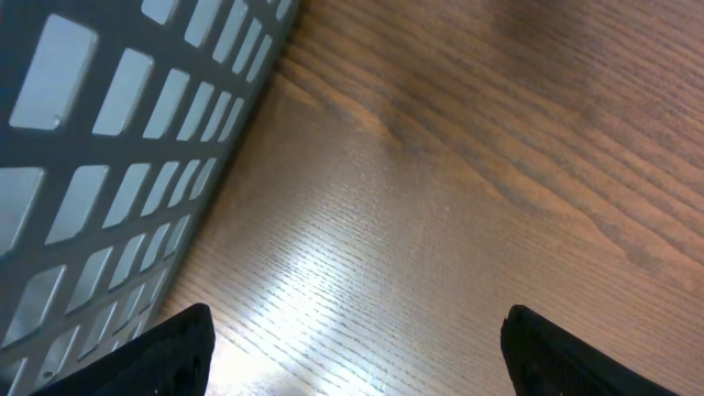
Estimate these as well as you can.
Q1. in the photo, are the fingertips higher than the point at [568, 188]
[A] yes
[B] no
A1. [B] no

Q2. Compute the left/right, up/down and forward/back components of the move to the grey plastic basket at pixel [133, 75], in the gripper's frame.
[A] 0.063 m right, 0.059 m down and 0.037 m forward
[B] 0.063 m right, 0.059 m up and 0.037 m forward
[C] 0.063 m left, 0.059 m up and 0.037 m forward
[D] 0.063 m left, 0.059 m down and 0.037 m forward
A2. [C] 0.063 m left, 0.059 m up and 0.037 m forward

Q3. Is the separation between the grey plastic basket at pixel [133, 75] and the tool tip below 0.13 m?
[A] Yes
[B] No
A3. [A] Yes

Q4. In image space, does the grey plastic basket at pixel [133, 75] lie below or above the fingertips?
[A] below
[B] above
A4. [B] above

